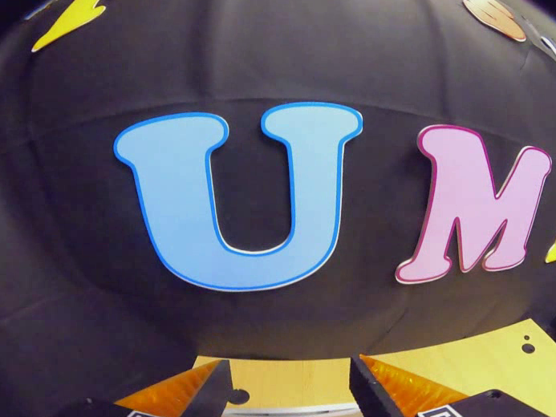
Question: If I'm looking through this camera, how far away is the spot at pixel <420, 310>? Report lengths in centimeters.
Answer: Close to 43.8cm.

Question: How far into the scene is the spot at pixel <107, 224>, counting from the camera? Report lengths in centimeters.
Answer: The spot at pixel <107, 224> sits about 36.6cm away.

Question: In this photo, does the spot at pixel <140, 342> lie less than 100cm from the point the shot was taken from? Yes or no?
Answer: yes

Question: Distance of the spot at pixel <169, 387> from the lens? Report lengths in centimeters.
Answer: I'd estimate 8.8cm.

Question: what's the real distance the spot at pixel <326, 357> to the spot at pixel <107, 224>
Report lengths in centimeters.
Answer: It comes to 58.2cm.

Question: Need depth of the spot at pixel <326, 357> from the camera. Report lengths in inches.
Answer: 20.4in or so.

